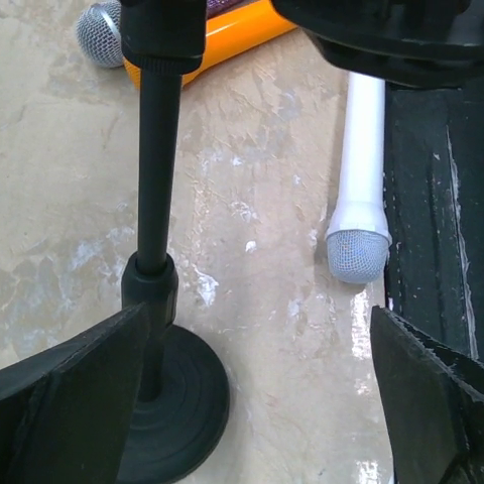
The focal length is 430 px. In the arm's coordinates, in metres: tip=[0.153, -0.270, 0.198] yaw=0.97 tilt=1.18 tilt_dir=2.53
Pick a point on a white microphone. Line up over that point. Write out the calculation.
White microphone: pixel (356, 234)
Where the gripper would land: (263, 361)
Gap right in the picture ≈ 0.066 m
Gap up in the picture ≈ 0.084 m
Picture right, in the arm's axes = (cos(yaw), sin(yaw)) = (cos(0.97), sin(0.97)) = (0.565, 0.825)
Picture up, in the arm's axes = (-sin(yaw), cos(yaw)) = (-0.825, 0.565)
Move = gap right × picture right + gap up × picture up = 0.066 × (0.565, 0.825) + 0.084 × (-0.825, 0.565) = (-0.032, 0.102) m
New position = tip + move = (0.153, -0.270) + (-0.032, 0.102) = (0.121, -0.168) m
Length of the move = √((-0.032)² + 0.102²) = 0.107 m
Already lined up (within 0.02 m)? 0.107 ≥ 0.02, so no
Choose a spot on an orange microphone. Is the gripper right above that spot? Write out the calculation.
Orange microphone: pixel (249, 25)
Where the gripper would land: (263, 361)
Gap right in the picture ≈ -0.015 m
Gap up in the picture ≈ 0.282 m
Picture right, in the arm's axes = (cos(yaw), sin(yaw)) = (cos(0.97), sin(0.97)) = (0.565, 0.825)
Picture up, in the arm's axes = (-sin(yaw), cos(yaw)) = (-0.825, 0.565)
Move = gap right × picture right + gap up × picture up = -0.015 × (0.565, 0.825) + 0.282 × (-0.825, 0.565) = (-0.241, 0.147) m
New position = tip + move = (0.153, -0.270) + (-0.241, 0.147) = (-0.088, -0.123) m
Length of the move = √((-0.241)² + 0.147²) = 0.282 m
Lined up (within 0.02 m)? 0.282 ≥ 0.02, so no
